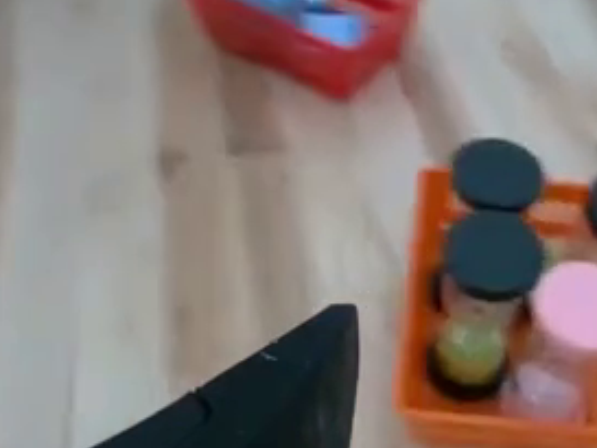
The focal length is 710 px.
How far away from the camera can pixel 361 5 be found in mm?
571

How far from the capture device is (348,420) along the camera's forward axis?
0.10m

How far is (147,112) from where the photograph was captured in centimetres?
51.7

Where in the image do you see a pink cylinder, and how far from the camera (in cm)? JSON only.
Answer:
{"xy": [584, 309], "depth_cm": 27.7}

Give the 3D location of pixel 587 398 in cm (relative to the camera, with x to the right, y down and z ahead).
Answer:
(13.7, 8.4, 32.3)

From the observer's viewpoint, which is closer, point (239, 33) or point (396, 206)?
point (396, 206)

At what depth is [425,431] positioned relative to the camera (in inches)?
12.79

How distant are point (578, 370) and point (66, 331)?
26.2cm

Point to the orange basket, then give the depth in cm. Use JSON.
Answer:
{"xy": [519, 394], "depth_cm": 33.2}

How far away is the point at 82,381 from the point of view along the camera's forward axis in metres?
0.38

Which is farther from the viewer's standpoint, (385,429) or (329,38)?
(329,38)

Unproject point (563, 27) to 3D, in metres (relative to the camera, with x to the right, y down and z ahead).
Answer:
(0.227, -0.171, 0.585)

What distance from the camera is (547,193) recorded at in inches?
15.14

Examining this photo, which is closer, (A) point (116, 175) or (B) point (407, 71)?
(A) point (116, 175)

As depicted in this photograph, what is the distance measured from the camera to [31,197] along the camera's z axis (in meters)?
0.47

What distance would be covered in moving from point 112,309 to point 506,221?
220 mm

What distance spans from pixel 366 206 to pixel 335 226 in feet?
0.08

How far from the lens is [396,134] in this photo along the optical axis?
497 millimetres

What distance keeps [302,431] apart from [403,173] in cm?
40.2
